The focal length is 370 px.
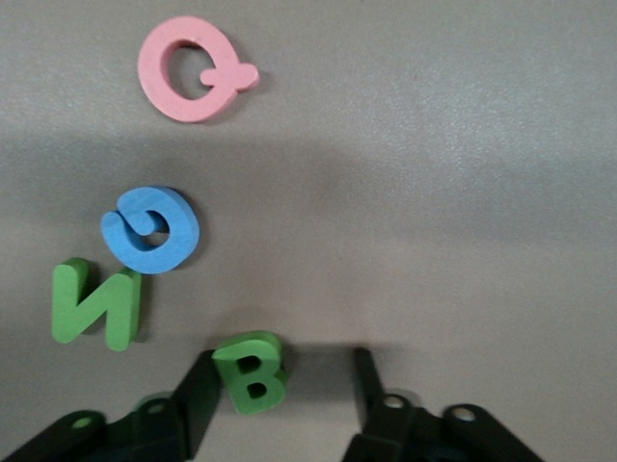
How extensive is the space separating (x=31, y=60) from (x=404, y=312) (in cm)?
16.1

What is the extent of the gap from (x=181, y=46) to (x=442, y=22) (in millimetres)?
89

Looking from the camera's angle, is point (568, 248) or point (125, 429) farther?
point (568, 248)

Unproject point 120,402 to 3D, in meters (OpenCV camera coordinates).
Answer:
(-0.079, 0.070, 0.153)

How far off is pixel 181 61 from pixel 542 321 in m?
0.167

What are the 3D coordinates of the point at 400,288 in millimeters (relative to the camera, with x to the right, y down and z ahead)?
(35, 22, 144)

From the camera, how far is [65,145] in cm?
13.2

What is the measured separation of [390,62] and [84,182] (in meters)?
0.117

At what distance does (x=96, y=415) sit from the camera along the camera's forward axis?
109mm

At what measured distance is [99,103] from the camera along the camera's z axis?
0.424 feet

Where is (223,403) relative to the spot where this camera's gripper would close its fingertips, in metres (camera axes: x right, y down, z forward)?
(-0.025, 0.011, -0.011)

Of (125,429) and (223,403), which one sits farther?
(223,403)

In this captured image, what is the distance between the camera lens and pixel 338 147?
0.134 m

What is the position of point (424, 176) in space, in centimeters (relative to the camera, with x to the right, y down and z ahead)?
(4.1, -2.0, 13.6)

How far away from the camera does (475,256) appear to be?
14.2 centimetres

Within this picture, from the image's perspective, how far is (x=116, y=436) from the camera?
0.107 m

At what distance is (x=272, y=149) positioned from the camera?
133 mm

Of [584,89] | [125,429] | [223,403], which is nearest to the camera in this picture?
[125,429]

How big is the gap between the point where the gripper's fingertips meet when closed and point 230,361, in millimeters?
34

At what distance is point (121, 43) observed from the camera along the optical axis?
0.126 meters

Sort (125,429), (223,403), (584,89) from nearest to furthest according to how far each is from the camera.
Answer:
(125,429), (584,89), (223,403)

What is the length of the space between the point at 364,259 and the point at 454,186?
4.3 centimetres

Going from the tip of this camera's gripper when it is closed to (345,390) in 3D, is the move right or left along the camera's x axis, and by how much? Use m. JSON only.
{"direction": "right", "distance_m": 0.025}

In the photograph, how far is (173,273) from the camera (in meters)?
0.142

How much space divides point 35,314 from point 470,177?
17.5 centimetres

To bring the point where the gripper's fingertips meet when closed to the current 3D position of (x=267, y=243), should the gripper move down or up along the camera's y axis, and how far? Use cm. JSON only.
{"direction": "up", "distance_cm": 5.6}
